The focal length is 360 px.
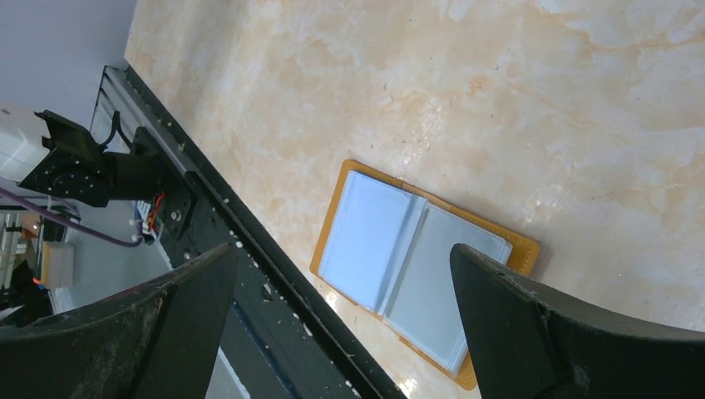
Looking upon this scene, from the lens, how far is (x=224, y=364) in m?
0.398

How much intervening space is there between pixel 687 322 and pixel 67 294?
975 millimetres

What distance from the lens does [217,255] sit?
0.126m

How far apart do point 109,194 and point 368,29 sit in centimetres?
35.9

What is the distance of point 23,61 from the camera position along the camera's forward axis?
1.859 feet

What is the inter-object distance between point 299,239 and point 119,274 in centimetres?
42.8

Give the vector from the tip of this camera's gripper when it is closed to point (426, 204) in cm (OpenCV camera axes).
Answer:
(5.4, -1.9, 9.3)

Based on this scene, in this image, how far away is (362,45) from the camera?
0.289m

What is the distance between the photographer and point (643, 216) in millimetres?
179

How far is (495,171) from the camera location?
0.224 m

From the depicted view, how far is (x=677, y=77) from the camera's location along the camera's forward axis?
17.2cm

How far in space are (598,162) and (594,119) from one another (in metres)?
0.023

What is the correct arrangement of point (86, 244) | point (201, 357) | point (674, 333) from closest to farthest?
point (674, 333)
point (201, 357)
point (86, 244)

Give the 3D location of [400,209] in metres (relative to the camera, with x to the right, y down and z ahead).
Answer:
(0.034, 0.005, 0.256)

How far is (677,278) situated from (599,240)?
0.035m

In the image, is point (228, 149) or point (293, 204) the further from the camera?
point (228, 149)

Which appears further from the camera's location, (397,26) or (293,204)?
(293,204)

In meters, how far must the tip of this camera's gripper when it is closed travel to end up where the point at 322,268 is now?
0.157

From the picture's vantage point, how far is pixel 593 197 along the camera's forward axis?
0.192 meters

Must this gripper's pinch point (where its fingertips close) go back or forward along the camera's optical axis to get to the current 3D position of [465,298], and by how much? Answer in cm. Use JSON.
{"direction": "back", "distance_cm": 1.8}

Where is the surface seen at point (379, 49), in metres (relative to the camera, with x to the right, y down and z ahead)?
(0.021, -0.119, 0.279)

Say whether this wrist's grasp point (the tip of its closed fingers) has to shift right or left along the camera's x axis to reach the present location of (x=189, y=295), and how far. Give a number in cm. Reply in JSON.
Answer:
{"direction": "left", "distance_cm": 4.3}

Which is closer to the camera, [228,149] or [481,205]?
[481,205]

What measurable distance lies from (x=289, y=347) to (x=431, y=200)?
20.0 centimetres

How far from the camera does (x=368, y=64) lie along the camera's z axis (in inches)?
11.22

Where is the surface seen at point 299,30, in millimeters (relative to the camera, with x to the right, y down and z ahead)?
(-50, -160, 334)

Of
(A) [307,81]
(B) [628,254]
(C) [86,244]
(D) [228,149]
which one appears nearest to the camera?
(B) [628,254]
